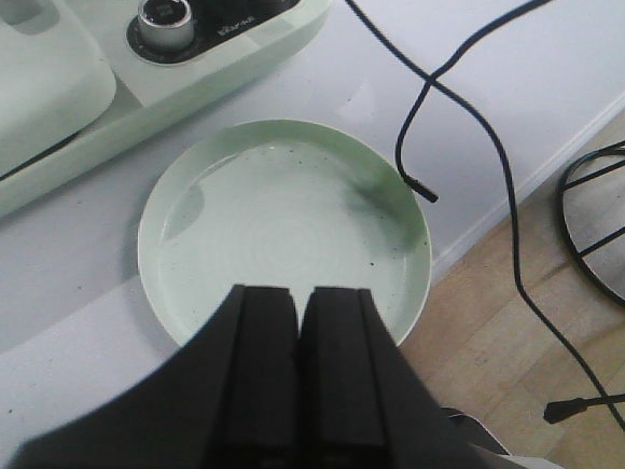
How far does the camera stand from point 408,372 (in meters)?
0.086

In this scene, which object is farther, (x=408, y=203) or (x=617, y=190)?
(x=617, y=190)

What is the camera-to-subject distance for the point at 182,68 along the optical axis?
33.3 centimetres

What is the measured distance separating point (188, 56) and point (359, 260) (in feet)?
0.572

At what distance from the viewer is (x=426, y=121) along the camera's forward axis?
42.1cm

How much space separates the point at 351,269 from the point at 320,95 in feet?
0.491

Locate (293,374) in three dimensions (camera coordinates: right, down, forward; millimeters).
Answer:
(-3, 22, 86)

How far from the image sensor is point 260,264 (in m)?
0.343

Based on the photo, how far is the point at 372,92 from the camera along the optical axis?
0.425m

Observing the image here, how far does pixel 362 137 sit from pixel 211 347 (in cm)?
33.6

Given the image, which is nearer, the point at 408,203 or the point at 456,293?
the point at 408,203

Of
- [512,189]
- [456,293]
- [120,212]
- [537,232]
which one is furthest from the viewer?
[537,232]

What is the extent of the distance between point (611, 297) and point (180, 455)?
1.421 metres

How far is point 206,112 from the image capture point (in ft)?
1.284

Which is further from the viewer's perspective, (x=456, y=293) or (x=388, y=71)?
(x=456, y=293)

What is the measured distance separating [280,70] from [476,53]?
176 mm

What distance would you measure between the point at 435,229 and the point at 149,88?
0.710 feet

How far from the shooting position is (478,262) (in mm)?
1292

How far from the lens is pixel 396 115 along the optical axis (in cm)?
41.9

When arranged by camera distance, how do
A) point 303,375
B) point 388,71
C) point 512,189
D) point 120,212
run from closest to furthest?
point 303,375, point 120,212, point 512,189, point 388,71

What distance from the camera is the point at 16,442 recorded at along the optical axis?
0.940ft

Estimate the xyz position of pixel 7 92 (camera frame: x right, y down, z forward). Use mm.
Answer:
(-150, -70, 255)

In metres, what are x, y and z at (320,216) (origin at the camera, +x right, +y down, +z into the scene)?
(0.006, -0.013, 0.365)
